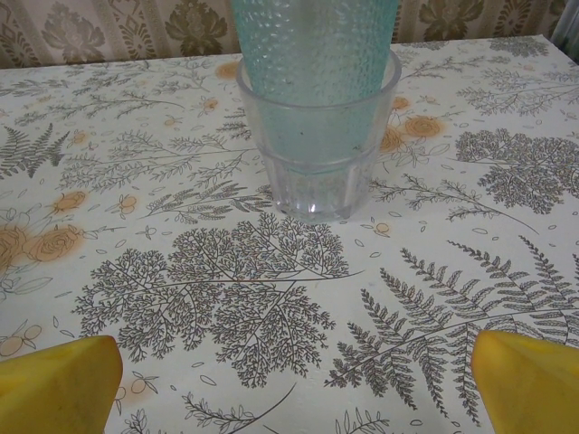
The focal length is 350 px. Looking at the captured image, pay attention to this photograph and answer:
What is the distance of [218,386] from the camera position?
0.164 meters

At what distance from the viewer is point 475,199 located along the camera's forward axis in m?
0.233

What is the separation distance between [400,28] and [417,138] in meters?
0.190

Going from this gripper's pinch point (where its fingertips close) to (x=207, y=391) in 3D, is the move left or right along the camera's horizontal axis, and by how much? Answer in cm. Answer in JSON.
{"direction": "left", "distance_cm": 4.0}

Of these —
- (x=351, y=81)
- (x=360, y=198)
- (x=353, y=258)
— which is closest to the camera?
(x=351, y=81)

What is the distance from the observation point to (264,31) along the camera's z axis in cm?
15.4

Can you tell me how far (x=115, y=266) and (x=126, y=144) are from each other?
128 mm

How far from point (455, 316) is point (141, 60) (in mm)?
409

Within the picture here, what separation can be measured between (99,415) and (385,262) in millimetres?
158

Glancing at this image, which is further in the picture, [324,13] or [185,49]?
[185,49]

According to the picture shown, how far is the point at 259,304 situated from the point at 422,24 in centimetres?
36.8

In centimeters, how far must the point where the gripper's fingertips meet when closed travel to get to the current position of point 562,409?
5.6

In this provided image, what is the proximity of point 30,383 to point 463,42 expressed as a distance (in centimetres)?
45.8

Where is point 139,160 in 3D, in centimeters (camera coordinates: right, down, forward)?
(-12.1, -4.5, 28.0)

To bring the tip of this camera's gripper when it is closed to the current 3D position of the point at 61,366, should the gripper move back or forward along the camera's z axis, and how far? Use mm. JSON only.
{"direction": "back", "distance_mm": 20}

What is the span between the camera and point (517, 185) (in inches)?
9.42

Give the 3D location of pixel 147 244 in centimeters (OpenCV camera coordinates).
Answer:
(-9.1, 1.8, 22.3)

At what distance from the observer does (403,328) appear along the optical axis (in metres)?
0.178

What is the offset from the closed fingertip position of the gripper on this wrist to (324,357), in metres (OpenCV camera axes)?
(0.014, 0.033, 0.078)

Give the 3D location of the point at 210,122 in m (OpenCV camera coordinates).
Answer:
(-0.072, -0.083, 0.310)

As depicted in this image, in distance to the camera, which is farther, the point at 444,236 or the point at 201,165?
the point at 201,165

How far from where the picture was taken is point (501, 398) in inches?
3.25

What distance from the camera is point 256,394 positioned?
0.161 metres

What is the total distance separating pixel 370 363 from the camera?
0.550 ft

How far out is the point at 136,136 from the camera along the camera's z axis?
303 mm

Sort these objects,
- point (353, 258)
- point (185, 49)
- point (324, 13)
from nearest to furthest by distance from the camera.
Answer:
point (324, 13) < point (353, 258) < point (185, 49)

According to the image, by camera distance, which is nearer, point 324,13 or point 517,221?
point 324,13
